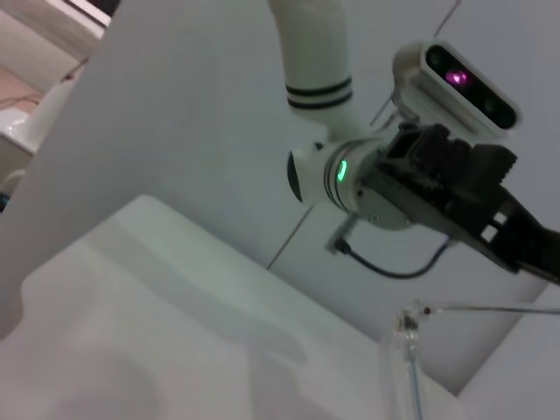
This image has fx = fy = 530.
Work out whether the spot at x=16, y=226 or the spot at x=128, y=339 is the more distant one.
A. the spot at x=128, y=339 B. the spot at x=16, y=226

B. the spot at x=16, y=226

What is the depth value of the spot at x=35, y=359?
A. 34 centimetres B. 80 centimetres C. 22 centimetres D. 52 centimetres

A. 34 centimetres

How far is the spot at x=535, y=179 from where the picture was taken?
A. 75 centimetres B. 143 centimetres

A. 75 centimetres

